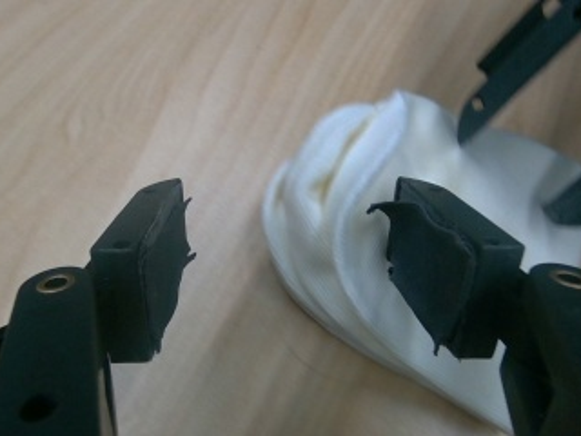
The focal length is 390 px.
Find which of the cloth at [351, 209] and pixel [202, 124] lies farther from the camera.
pixel [202, 124]
Could you estimate how far pixel [449, 31] is from the camera? A rough figure will do. Write numbers in words.
one hundred eighty-seven millimetres
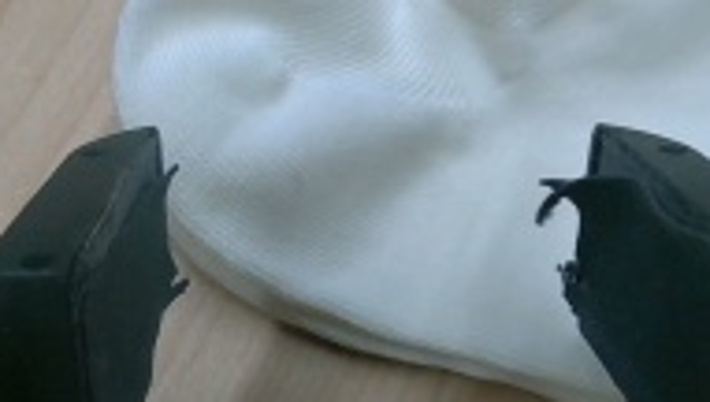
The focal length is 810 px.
Could you estimate how far pixel [525, 258] is from the camera? A rough figure will do. Write numbers in words.
one hundred nine millimetres
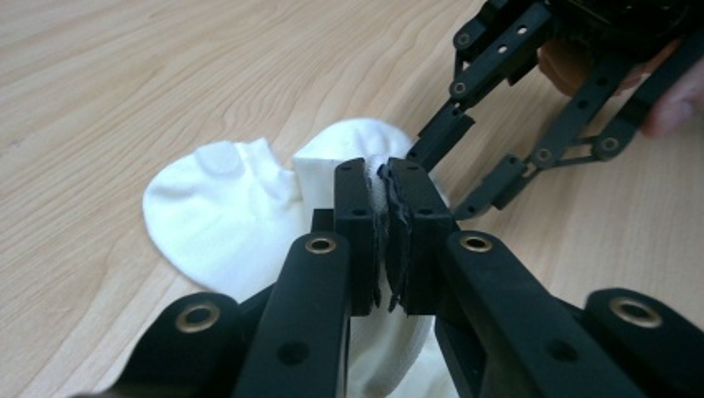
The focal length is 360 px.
Could you estimate how far pixel [105, 228] is from the camera? A rough figure will do. Write numbers in words.
one hundred sixty-six millimetres
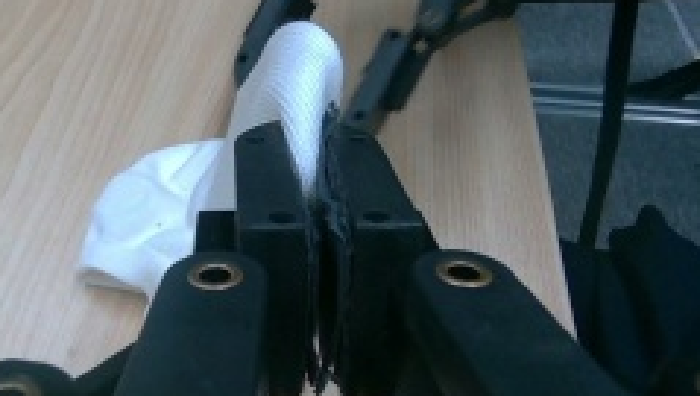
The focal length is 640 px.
Could you estimate how far pixel [30, 277] is from the camera? A rough figure will do. Write numbers in words.
two hundred eleven millimetres
